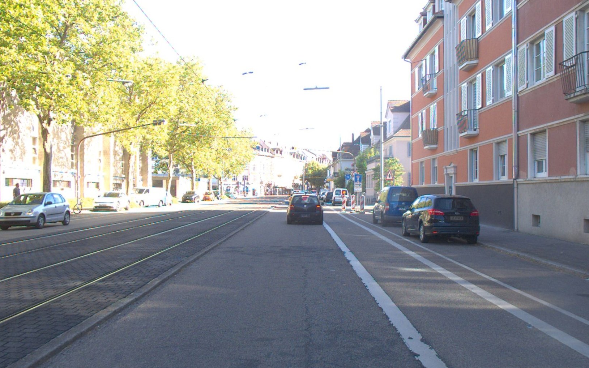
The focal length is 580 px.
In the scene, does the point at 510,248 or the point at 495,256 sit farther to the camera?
the point at 510,248

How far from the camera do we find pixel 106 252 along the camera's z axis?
1362 cm

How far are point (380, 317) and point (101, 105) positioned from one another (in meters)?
35.1

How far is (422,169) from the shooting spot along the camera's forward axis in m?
39.8

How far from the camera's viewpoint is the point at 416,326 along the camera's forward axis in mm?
6705

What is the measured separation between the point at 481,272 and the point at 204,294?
583 cm

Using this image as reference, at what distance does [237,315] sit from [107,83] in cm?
3851

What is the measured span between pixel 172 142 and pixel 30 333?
60.8 meters

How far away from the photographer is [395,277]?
417 inches

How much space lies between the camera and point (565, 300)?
857 centimetres

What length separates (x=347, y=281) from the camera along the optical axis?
1020 centimetres

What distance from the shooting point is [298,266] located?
11924mm

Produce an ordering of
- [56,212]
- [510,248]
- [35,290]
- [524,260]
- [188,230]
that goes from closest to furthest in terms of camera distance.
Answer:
[35,290] < [524,260] < [510,248] < [188,230] < [56,212]

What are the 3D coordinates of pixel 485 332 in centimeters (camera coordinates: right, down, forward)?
(216, 160, 653)

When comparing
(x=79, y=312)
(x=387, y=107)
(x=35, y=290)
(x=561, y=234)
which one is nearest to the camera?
(x=79, y=312)

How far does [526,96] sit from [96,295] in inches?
697

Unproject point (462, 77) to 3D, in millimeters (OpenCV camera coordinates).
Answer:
(8461, -5103, 29233)

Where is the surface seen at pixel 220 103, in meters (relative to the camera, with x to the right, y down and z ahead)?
(-8.89, -9.31, 70.80)

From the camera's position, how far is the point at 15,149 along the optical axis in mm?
42358

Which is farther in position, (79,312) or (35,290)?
(35,290)

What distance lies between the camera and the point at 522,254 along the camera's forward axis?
14.8 metres

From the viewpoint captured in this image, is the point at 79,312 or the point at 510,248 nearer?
the point at 79,312

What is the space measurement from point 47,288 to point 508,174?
1885cm
